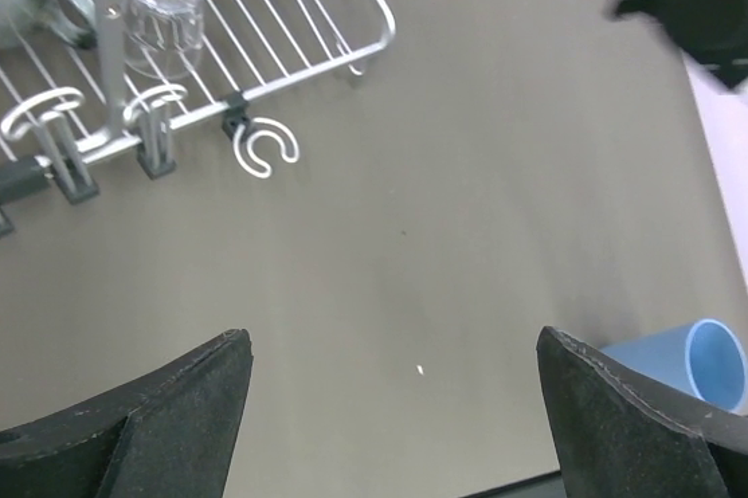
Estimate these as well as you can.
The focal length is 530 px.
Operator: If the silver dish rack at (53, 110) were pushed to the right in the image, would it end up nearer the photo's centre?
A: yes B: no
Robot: A
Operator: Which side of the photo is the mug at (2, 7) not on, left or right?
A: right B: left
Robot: A
